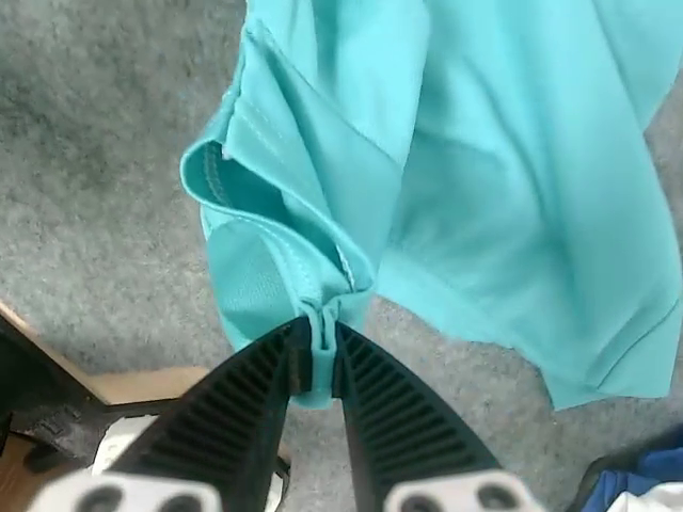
**Measure how far the teal shirt near (492, 149) and the point at (609, 447) are from each other. Measure in cm.**
18.7 centimeters

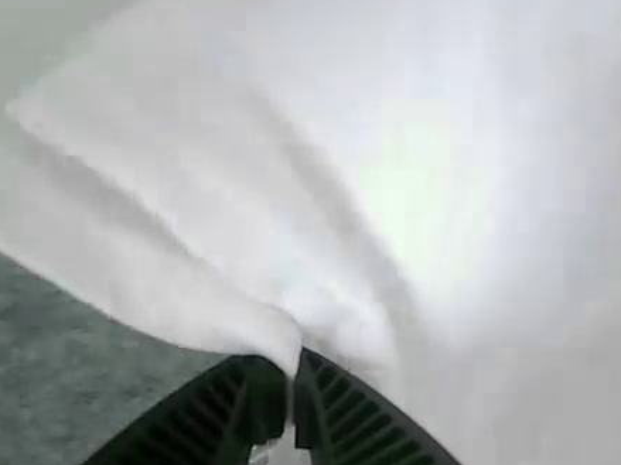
**Measure how far the point at (300, 379) and the point at (88, 447) are from each other. Measure in cm.**
7.7 centimeters

